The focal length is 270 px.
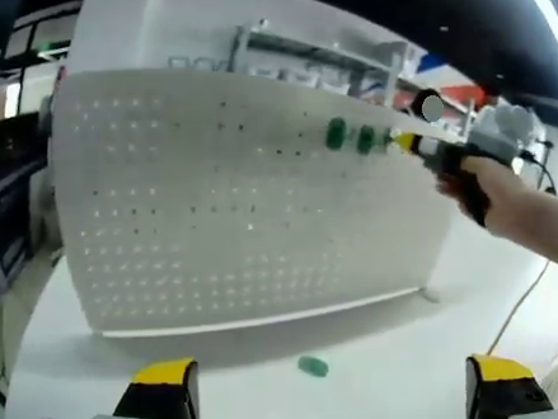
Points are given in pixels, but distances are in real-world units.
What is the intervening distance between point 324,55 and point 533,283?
2.517 meters

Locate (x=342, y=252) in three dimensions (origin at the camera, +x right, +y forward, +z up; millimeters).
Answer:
(104, 431, -70)

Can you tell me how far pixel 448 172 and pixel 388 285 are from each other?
1.017 ft

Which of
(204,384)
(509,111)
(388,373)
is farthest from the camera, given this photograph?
(388,373)

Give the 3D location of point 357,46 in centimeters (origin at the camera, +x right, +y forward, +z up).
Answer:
(82.4, 269.1, 196.2)

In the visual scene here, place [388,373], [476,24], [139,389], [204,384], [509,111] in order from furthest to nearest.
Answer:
[476,24], [388,373], [204,384], [509,111], [139,389]

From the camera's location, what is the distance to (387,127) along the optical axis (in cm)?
37.3

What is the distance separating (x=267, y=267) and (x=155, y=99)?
0.273 meters

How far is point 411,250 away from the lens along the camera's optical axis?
0.498 metres

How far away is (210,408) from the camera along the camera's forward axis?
26.4 centimetres

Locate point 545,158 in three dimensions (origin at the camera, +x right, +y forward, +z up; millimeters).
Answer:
(2098, 1355, 506)

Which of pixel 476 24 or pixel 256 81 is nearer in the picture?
pixel 256 81

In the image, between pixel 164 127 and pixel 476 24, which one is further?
pixel 476 24

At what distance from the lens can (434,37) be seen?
2.539 m

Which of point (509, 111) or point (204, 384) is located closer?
point (509, 111)

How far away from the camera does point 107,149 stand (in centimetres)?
26.1

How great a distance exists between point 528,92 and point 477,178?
194.60 inches

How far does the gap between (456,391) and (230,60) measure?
9.437 ft

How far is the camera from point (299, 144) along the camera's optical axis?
340mm

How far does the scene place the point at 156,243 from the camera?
32.2 centimetres

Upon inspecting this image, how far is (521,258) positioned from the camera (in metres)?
0.818

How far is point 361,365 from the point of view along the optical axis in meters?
0.350

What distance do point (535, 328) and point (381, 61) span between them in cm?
305.4
